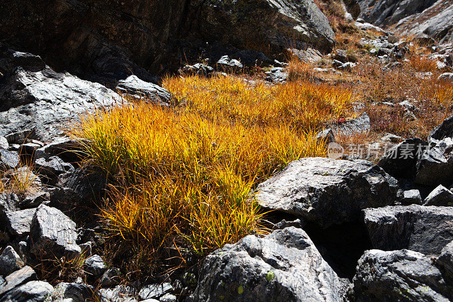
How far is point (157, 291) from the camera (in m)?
2.47
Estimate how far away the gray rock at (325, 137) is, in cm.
469.9
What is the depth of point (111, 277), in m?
2.56
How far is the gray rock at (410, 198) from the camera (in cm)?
340.0
